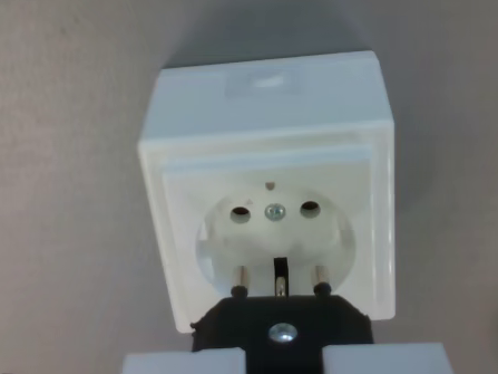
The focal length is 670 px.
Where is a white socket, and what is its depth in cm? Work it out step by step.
Position in the image: (276, 134)
Edge pixels: (149, 200), (393, 184)
Apparent span = √((393 − 149)² + (200 − 184)²) = 245 px
Real span ≈ 5.9 cm
Depth = focal length × real span / apparent span = 670 × 5.9 / 245 = 16.1 cm
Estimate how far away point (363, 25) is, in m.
0.189
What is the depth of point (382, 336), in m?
0.249
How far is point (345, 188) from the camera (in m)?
0.160
